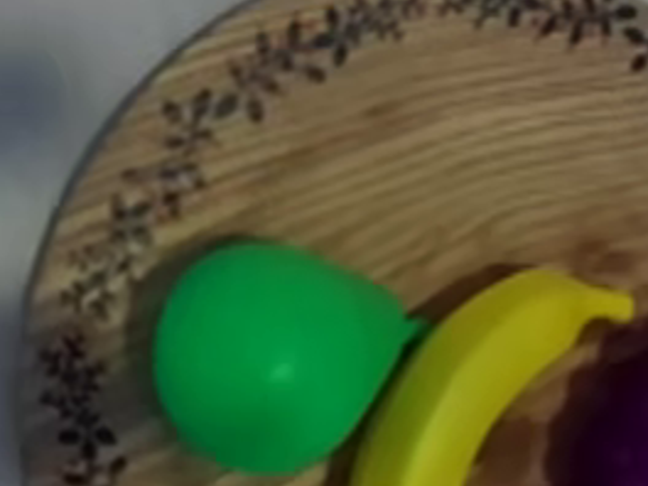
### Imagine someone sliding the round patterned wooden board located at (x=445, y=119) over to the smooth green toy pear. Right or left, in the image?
Left

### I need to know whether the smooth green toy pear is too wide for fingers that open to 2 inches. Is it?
Yes

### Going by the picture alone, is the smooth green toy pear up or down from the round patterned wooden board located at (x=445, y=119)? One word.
Down

